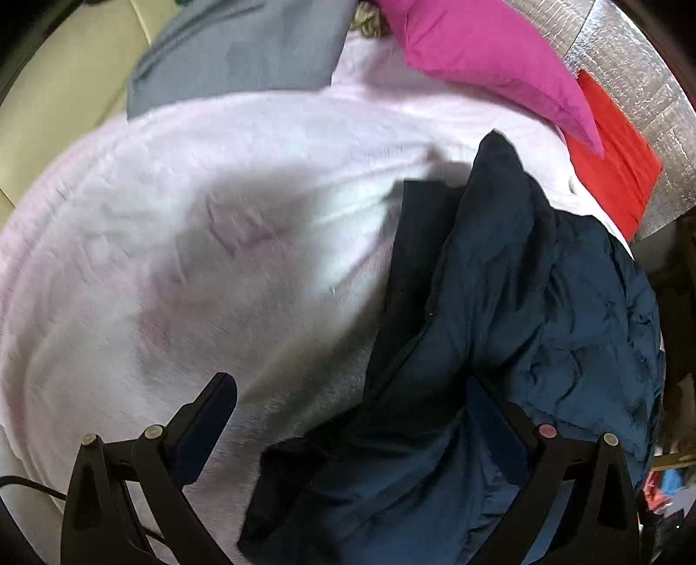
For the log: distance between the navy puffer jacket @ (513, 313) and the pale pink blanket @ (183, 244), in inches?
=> Just about 8.0 in.
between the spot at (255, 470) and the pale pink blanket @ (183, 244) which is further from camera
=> The pale pink blanket @ (183, 244).
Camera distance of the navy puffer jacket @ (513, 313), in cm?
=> It's about 11.6 cm away.
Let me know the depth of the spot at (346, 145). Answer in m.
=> Around 0.224 m.
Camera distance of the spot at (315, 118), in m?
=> The camera is 0.236 m from the spot at (315, 118).
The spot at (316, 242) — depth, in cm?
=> Somewhere near 17.3 cm.
